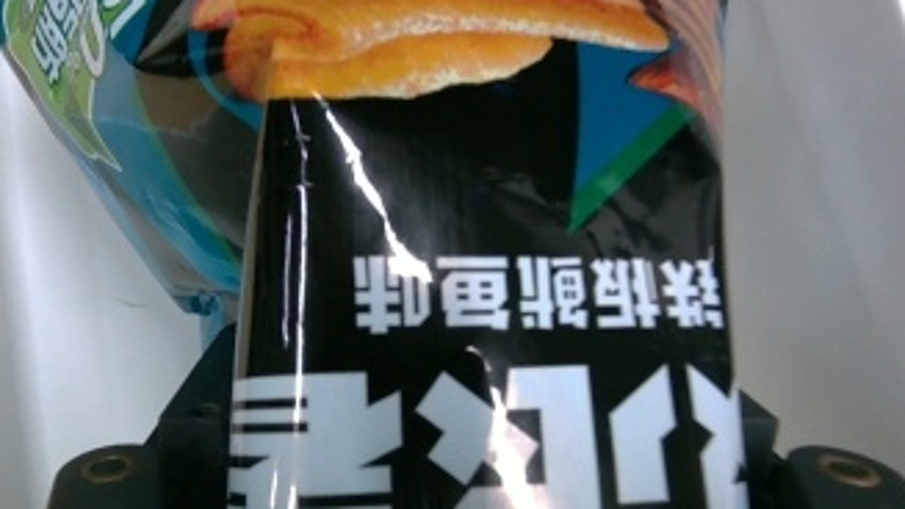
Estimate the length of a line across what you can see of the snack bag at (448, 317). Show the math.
Actual size ≈ 5.1 cm
Opposite edges: (238, 328), (722, 304)
Apparent size = √((722 - 238)² + (328 - 304)²) = 485 px
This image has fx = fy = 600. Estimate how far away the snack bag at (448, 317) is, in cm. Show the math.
Depth = focal length × actual size / apparent size = 600 × 5.1 / 485 = 6.3 cm
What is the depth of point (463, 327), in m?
0.061
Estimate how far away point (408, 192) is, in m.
0.060
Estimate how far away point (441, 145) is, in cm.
6.1
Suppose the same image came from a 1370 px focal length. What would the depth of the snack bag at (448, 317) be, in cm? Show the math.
Depth = focal length × actual size / apparent size = 1370 × 5.1 / 485 = 14.4 cm
